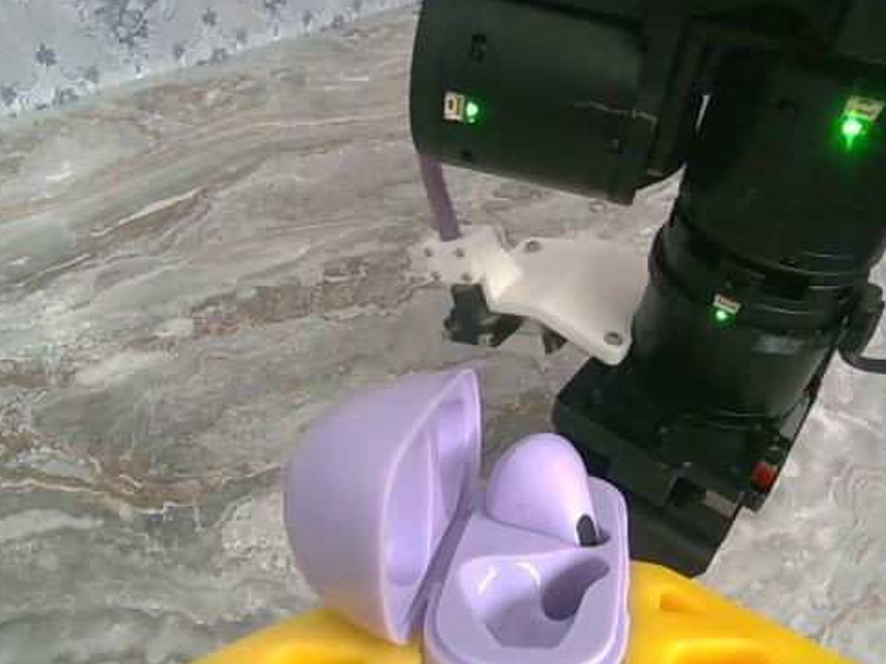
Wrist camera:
Prompt: To drag a cursor across this photo from the case lid to the lilac earbud @ x=540, y=486, which way would you move the mouse, left or right? Format: JSON
Response: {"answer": "right"}

Prompt: Along the image's horizontal, which way should someone push the lilac earbud @ x=540, y=486 to move it toward the case lid, right or left? Format: JSON
Response: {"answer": "left"}

